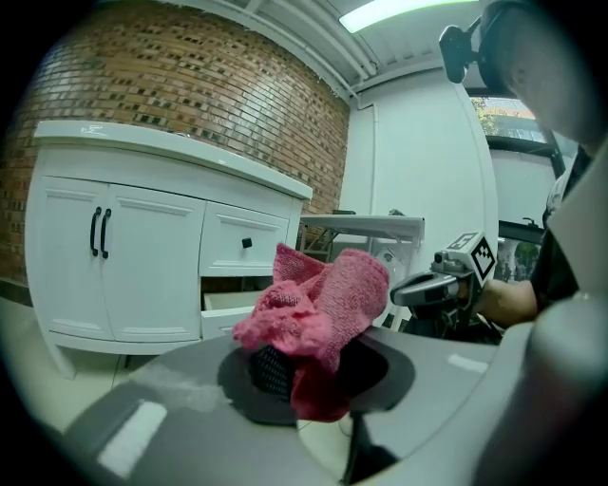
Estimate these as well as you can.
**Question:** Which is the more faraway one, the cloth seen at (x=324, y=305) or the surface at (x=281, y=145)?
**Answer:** the surface at (x=281, y=145)

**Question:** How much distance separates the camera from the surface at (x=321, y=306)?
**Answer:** about 7.0 centimetres

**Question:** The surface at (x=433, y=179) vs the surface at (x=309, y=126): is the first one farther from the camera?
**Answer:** nope

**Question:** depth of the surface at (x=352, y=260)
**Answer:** about 8.1 centimetres

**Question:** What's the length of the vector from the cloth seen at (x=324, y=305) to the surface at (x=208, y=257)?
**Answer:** about 43.3 centimetres

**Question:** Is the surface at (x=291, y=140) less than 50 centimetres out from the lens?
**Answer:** nope

